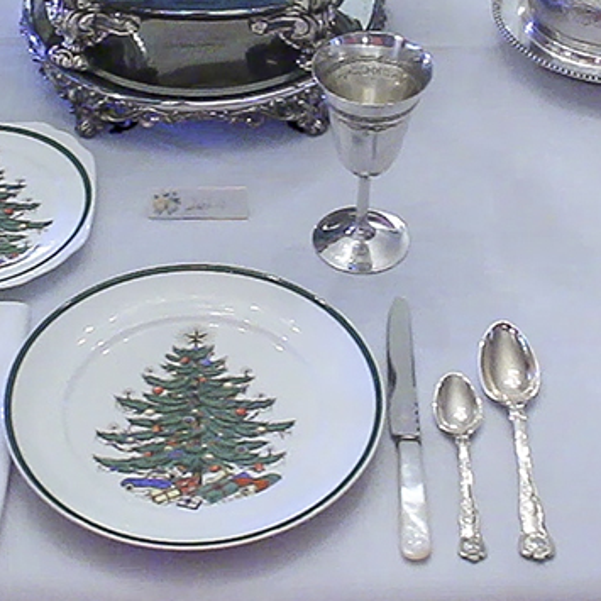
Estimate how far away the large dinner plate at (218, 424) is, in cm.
62.6
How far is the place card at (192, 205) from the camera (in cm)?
77.4
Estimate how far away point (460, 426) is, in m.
0.61
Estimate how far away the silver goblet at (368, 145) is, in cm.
69.1
